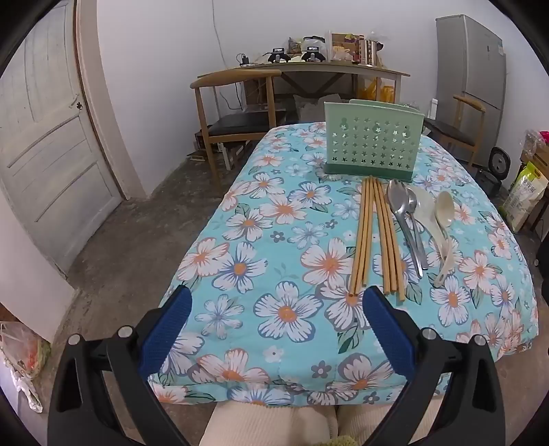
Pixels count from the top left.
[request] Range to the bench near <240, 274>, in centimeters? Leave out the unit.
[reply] 23.7
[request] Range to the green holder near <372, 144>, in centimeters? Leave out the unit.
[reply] 33.4
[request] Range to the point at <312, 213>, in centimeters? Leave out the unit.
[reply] 30.5
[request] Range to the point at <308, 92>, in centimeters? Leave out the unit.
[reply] 173.5
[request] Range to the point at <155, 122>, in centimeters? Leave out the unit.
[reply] 128.3
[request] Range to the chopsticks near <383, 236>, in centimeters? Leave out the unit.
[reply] 25.2
